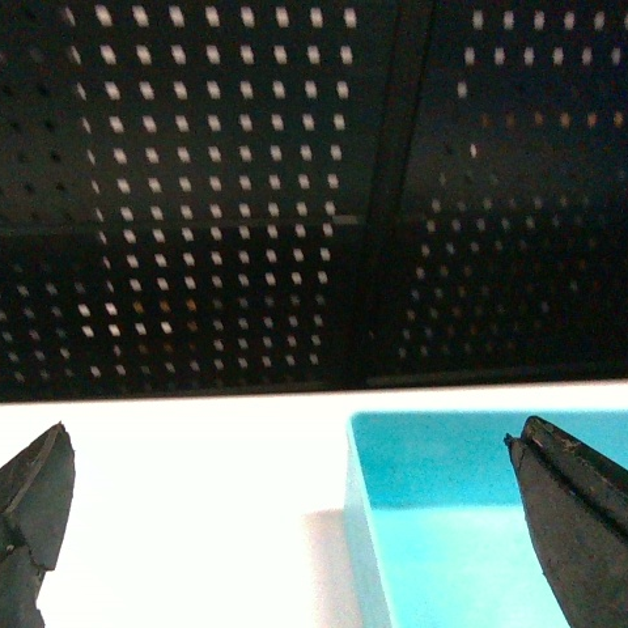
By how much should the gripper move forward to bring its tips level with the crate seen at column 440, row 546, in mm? About 157 mm.
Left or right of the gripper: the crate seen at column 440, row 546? Right.
